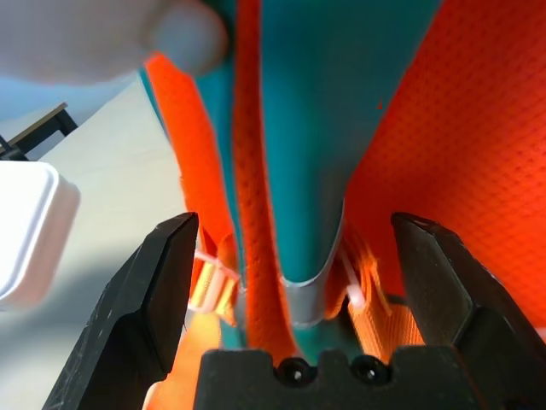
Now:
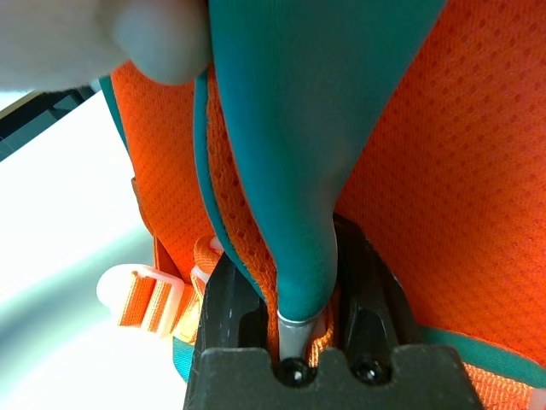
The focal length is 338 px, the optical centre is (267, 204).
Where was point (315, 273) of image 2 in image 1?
moved
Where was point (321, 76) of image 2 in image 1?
moved
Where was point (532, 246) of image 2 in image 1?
out of view
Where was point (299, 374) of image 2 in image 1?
on the gripper
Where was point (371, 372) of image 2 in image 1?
on the gripper
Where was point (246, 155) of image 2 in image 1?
moved
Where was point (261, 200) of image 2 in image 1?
moved
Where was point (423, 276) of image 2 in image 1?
out of view
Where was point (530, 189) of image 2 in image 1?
out of view
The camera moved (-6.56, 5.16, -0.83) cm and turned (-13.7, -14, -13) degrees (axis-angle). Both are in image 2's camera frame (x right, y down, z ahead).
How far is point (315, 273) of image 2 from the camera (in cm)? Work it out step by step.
Same point in image 1: it moved, so can't triangulate
Estimated depth ≈ 8.0 cm
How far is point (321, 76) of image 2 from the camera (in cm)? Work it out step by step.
Same point in image 1: it moved, so can't triangulate
Estimated depth ≈ 6.3 cm
